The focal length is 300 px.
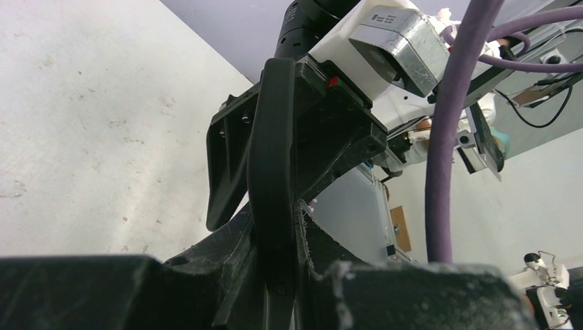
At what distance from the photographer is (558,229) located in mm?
2072

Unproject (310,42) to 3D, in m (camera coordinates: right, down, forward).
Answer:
(0.014, -0.092, 0.229)

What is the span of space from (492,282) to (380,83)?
17.6 cm

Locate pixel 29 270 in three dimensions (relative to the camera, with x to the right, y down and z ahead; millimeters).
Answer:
(-30, 12, 33)

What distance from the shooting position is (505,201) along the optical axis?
233.6 centimetres

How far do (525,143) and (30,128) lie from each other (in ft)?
10.075

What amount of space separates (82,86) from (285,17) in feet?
1.049

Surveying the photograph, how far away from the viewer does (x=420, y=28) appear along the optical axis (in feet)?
0.470

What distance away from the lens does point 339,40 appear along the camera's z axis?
0.179 m

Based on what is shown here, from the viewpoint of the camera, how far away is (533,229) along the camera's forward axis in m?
2.147

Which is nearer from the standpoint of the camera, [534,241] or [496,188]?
[534,241]

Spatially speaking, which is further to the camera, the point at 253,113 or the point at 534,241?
the point at 534,241

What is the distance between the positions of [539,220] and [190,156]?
2589 mm

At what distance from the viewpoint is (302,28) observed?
239 millimetres

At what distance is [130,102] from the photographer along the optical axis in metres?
0.459

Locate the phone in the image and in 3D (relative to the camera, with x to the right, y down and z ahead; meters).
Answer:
(271, 159), at (-0.005, -0.002, 0.084)

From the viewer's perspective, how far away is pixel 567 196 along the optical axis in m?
2.130

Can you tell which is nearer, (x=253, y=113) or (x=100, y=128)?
(x=253, y=113)
